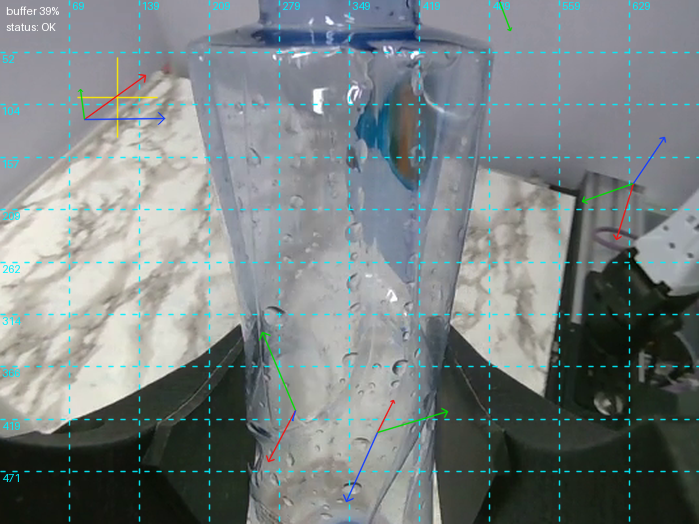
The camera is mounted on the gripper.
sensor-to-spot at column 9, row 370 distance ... 0.55 m.
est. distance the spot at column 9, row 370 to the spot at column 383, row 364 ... 0.58 m.
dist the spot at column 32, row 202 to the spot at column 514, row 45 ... 0.69 m.
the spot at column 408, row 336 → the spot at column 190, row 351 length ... 0.51 m.
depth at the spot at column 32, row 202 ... 0.70 m.
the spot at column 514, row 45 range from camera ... 0.70 m.
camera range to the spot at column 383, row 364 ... 0.11 m.
